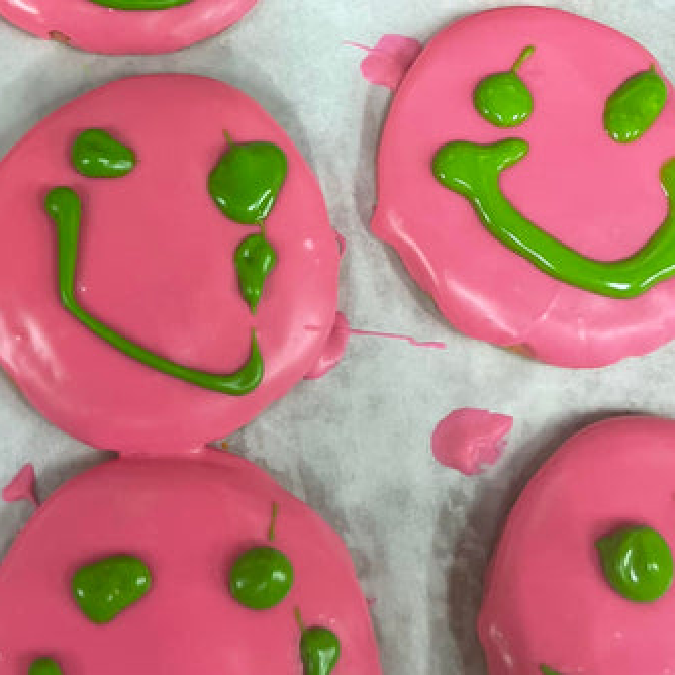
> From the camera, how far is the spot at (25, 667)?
34 centimetres.
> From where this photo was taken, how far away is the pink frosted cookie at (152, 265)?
37 centimetres.
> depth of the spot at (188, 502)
36 centimetres.
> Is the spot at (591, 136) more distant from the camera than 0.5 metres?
No.
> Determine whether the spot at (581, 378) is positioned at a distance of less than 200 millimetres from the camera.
No.
